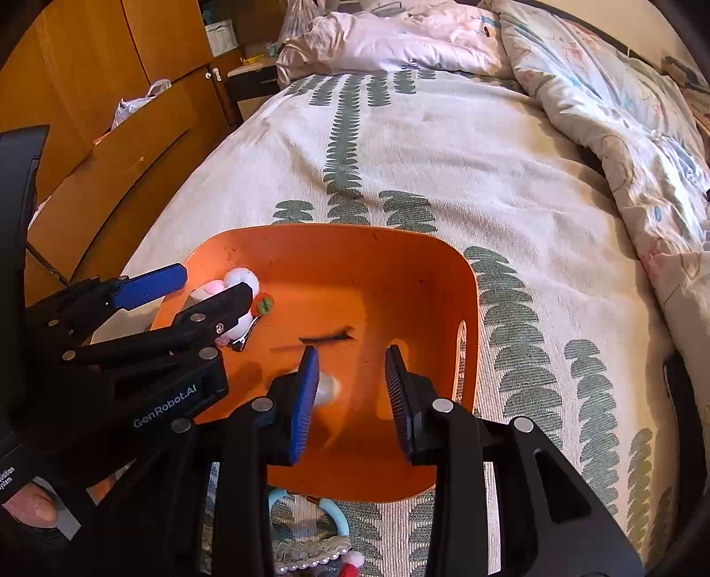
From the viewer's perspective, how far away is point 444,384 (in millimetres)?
159

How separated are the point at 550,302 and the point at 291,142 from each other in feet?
1.273

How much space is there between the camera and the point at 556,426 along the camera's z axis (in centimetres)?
12.7

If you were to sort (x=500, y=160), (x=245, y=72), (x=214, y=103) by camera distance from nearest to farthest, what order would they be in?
(x=500, y=160), (x=245, y=72), (x=214, y=103)

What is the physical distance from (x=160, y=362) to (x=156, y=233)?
33.6 cm

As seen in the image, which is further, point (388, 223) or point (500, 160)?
point (500, 160)

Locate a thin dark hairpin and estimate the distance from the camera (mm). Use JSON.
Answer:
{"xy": [325, 337], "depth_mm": 202}

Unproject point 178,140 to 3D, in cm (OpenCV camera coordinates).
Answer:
(-69.5, -58.6, 83.8)

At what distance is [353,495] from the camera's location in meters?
0.089

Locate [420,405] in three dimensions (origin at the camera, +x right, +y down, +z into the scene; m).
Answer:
(0.022, 0.037, 0.077)

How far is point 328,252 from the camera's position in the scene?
19.2cm

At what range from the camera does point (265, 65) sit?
99.4 cm

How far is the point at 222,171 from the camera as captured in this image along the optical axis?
0.359 meters

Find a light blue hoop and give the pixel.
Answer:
[333, 510]

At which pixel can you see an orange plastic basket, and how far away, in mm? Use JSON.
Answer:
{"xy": [337, 235], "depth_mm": 179}

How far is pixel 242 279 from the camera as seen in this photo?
0.197m

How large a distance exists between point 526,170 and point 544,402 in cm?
28.7

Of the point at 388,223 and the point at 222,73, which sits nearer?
the point at 388,223

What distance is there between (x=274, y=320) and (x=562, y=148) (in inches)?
20.28

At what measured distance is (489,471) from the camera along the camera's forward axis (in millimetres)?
133
